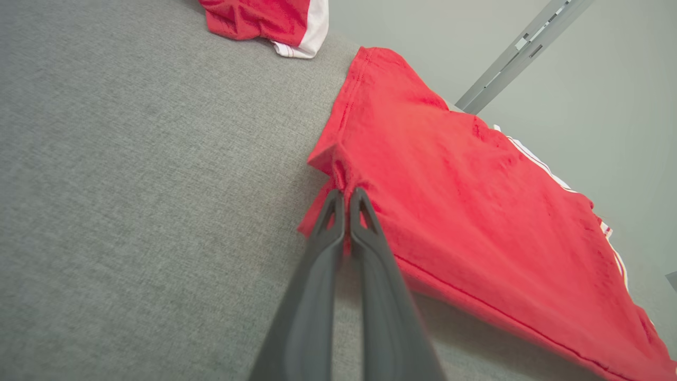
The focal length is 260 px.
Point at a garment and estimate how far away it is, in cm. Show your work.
Location: (290, 21)
Endpoints: (209, 29), (327, 29)
Size in the image = 327 - 209 = 118 px
Real size ≈ 11.3 cm
Depth = focal length · real size / size in the image = 260 · 11.3 / 118 = 24.9 cm
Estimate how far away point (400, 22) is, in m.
0.636
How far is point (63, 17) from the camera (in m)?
0.169
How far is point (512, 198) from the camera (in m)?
0.279
